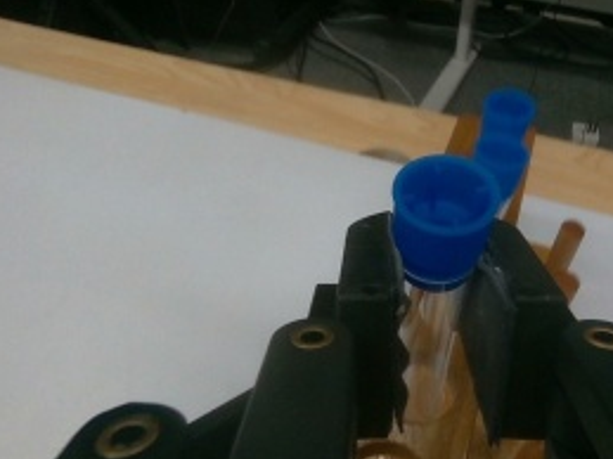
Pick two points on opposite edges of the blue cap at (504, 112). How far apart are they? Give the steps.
True size ≈ 1.6 cm
Opposite edges: (485, 110), (534, 117)
Size in pixels = sqrt((534 - 485)^2 + (117 - 110)^2) = 49 px
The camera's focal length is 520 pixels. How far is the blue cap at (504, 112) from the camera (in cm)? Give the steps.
Depth = focal length * true size / size in pixels = 520 * 1.6 / 49 = 17.0 cm
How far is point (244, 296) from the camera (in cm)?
26.5
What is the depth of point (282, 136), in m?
0.362
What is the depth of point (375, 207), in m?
0.315
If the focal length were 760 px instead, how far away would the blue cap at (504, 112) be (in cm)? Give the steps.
Depth = focal length * true size / size in pixels = 760 * 1.6 / 49 = 24.8 cm
